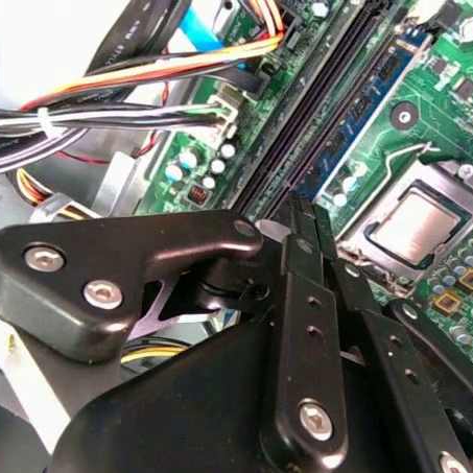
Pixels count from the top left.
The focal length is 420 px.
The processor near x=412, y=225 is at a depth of 19.7 cm.
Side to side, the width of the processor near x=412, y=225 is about 3.2 cm.
